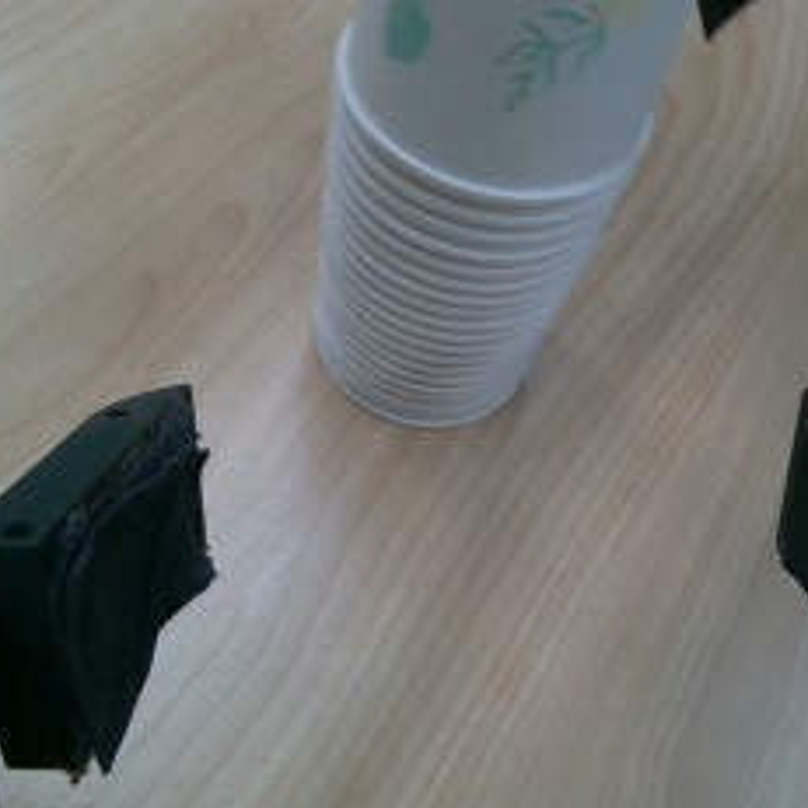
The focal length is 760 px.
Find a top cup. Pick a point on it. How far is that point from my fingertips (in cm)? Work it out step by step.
Where the fingertips would meet: pixel (483, 433), depth ≈ 11.2 cm
Top cup: pixel (501, 85), depth ≈ 13.5 cm
Ahead = object depth - fingertip depth = 13.5 - 11.2 = 2.3 cm
Right of the fingertips ≈ 0.5 cm
Down from the fingertips ≈ -6.2 cm
Total distance = √(ahead² + right² + down²) = √(2.3² + 0.5² + (-6.2)²) = 6.6 cm
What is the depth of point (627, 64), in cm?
13.6
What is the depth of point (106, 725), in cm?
7.4
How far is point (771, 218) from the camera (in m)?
0.310
